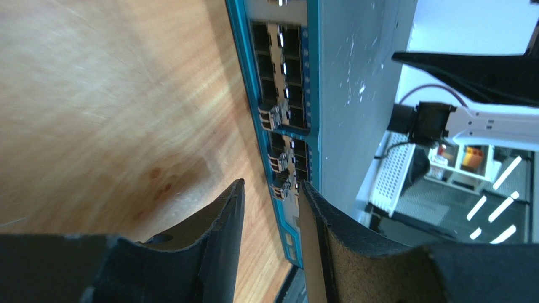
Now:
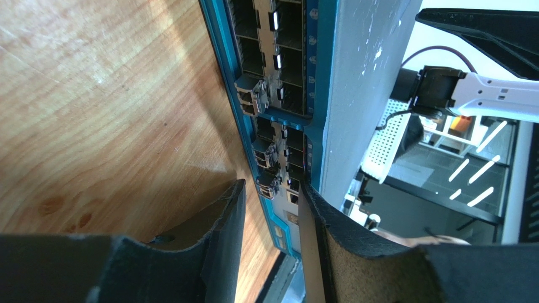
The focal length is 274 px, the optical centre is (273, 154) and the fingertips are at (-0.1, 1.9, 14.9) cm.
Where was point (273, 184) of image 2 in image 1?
[284, 187]
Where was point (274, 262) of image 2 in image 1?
[286, 276]
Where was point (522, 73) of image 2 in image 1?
[475, 99]
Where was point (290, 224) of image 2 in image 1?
[298, 229]
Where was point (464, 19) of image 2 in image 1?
[422, 59]
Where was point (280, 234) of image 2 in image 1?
[290, 242]
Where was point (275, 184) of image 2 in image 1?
[285, 188]
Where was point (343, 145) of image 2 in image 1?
[339, 157]
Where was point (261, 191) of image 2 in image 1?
[274, 193]
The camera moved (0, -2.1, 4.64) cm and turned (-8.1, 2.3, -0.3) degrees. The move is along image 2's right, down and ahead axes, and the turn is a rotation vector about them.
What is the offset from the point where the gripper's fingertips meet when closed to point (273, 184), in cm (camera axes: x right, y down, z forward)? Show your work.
Same point in image 1: (284, 187)
Lens distortion: small
Corrected for the turn = (284, 187) rotated by (8.1, -2.3, 0.3) degrees = (273, 148)
Parallax in y = 148 − 184 = -36 px
Pixels from centre = 148 − 154 = -6 px
Depth = (focal length × move down − pixels from centre × move ahead) ÷ parallax = (274 × (-2.1) − (-6) × 4.64) ÷ (-36) = (-575.4 − (-27.84)) ÷ (-36) = -547.56 ÷ (-36) = 15.2 cm
Right of the camera = (x − centre x) × depth ÷ focal length = (273 − 273) × 15.2 ÷ 274 = 0.0 cm
Down from the camera = (y − centre y) × depth ÷ focal length = (184 − 154) × 15.2 ÷ 274 = 1.7 cm
Offset = (right, down, depth) − fingertips = (0.0, 1.7, 15.2) − (-0.1, 1.9, 14.9) = (0.1, -0.2, 0.3) cm
Between the fingers? yes
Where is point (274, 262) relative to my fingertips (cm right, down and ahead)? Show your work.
Same point in image 1: (286, 276)
Lens distortion: small
Corrected for the turn = (286, 276) rotated by (8.1, -2.3, 0.3) degrees = (274, 232)
Parallax in y = 232 − 262 = -30 px
Pixels from centre = 232 − 154 = 78 px
Depth = (focal length × move down − pixels from centre × move ahead) ÷ parallax = (274 × (-2.1) − 78 × 4.64) ÷ (-30) = (-575.4 − 361.92) ÷ (-30) = -937.32 ÷ (-30) = 31.2 cm
Right of the camera = (x − centre x) × depth ÷ focal length = (274 − 273) × 31.2 ÷ 274 = 0.1 cm
Down from the camera = (y − centre y) × depth ÷ focal length = (262 − 154) × 31.2 ÷ 274 = 12.3 cm
Offset = (right, down, depth) − fingertips = (0.1, 12.3, 31.2) − (-0.1, 1.9, 14.9) = (0.2, 10.4, 16.3) cm
Between the fingers? no
